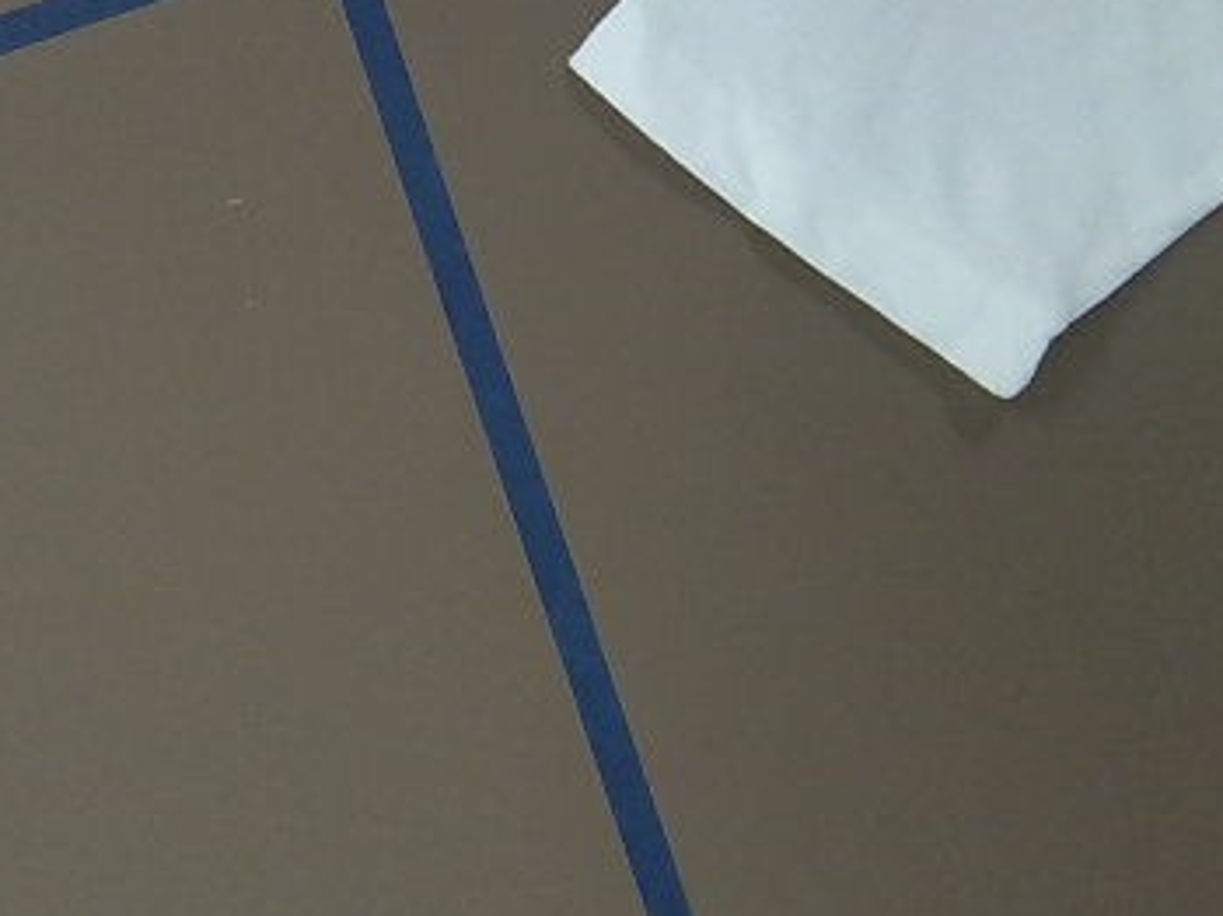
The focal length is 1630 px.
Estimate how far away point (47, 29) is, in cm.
40.6
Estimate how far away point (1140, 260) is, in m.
0.384
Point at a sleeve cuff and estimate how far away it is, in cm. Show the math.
Position in the image: (959, 298)
Edges: (590, 38), (1036, 363)
Size in the image = √((1036 − 590)² + (363 − 38)²) = 552 px
Physical size ≈ 13.1 cm
Distance from the camera = focal length × physical size ÷ size in the image = 1630 × 13.1 ÷ 552 = 38.7 cm
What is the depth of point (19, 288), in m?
0.400
